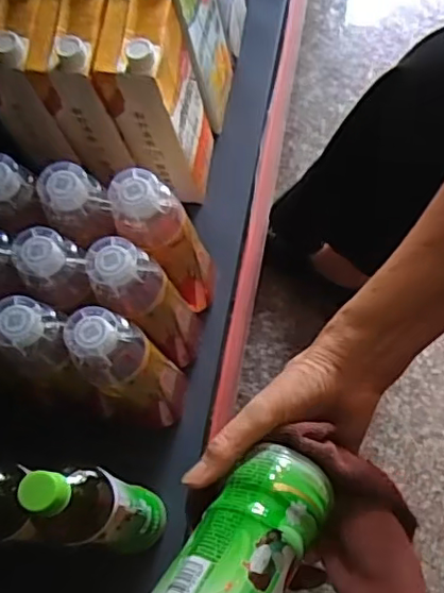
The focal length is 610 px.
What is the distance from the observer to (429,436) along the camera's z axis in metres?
0.762

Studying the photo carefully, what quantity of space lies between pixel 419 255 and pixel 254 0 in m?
0.727

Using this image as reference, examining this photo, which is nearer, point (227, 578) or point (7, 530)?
point (227, 578)

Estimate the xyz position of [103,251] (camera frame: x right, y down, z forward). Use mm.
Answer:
(-99, -33, 576)

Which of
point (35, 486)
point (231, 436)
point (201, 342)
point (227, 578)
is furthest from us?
point (201, 342)

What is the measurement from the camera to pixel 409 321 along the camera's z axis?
353mm

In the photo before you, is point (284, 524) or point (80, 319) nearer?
point (284, 524)

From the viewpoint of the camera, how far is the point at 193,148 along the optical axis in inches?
30.27

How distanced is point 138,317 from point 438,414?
16.58 inches

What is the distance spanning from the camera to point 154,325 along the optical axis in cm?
61.6

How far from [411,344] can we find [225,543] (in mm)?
161

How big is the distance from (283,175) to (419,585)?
770 millimetres

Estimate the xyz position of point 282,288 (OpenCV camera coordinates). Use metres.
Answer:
(0.089, -0.006, 0.895)

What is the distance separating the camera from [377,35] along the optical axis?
1100 millimetres

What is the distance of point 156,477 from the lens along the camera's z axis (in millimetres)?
677

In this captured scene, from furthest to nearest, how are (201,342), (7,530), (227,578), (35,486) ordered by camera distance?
(201,342) > (7,530) > (35,486) > (227,578)

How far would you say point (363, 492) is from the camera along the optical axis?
1.116 ft

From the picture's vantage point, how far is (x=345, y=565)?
1.054 feet

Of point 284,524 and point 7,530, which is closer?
point 284,524

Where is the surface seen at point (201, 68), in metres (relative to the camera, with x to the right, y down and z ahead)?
(-0.016, -0.247, 0.769)

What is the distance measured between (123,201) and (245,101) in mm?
390

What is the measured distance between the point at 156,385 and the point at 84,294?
0.370ft

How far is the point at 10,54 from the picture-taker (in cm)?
67.3
